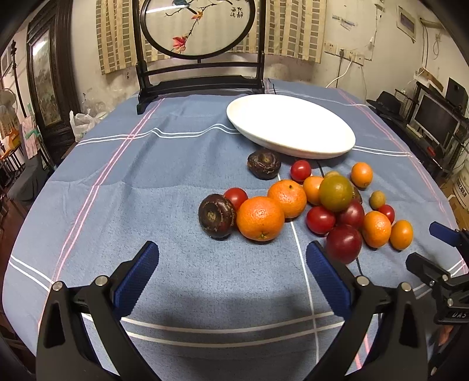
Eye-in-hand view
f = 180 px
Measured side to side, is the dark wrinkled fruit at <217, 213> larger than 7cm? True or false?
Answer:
false
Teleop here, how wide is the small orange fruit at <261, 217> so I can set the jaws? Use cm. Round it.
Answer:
4
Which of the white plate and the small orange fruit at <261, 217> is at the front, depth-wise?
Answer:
small orange fruit
